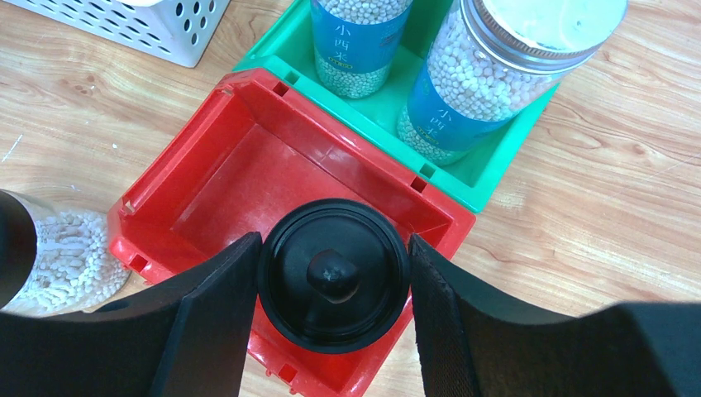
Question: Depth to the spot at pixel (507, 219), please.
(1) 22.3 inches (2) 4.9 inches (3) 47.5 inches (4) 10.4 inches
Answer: (4) 10.4 inches

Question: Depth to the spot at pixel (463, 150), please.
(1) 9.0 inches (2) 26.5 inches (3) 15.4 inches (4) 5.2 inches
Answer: (1) 9.0 inches

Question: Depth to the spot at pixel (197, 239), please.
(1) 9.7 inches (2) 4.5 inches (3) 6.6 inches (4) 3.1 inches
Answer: (1) 9.7 inches

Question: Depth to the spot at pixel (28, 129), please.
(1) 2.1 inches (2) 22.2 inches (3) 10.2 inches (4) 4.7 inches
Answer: (3) 10.2 inches

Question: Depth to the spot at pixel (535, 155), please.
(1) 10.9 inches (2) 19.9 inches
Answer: (1) 10.9 inches

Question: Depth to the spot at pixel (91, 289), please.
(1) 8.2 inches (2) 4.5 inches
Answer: (1) 8.2 inches

